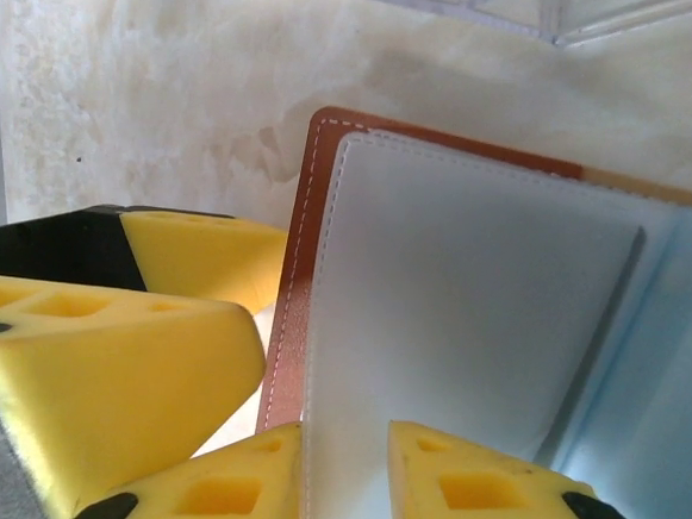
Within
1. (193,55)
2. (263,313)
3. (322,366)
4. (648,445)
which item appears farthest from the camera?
(193,55)

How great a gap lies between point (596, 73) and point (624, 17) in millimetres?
11

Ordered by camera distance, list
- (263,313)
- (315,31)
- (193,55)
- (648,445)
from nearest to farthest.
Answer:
1. (648,445)
2. (315,31)
3. (263,313)
4. (193,55)

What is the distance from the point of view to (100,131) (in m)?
0.297

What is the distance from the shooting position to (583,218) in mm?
89

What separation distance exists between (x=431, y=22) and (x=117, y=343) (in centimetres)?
10.6

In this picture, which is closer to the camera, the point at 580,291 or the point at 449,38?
the point at 580,291

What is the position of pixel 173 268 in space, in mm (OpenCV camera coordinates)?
(-58, 3, 157)

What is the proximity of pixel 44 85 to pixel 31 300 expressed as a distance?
15.32 inches

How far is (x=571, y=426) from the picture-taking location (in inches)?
3.75

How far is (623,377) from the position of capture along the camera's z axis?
3.50 inches

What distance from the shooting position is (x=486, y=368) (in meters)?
0.100

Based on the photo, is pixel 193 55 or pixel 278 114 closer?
pixel 278 114

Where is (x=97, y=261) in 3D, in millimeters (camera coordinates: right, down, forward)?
(-84, 1, 158)

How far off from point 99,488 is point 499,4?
0.122 m

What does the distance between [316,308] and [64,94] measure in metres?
0.334

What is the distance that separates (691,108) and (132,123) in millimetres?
256

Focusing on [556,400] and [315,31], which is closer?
[556,400]

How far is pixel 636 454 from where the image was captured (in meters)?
0.087

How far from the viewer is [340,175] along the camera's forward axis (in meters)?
0.106

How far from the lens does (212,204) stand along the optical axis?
205 mm

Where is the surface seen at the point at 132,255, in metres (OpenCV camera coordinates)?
(-0.072, -0.001, 0.157)

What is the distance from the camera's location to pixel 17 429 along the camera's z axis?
6.0 cm
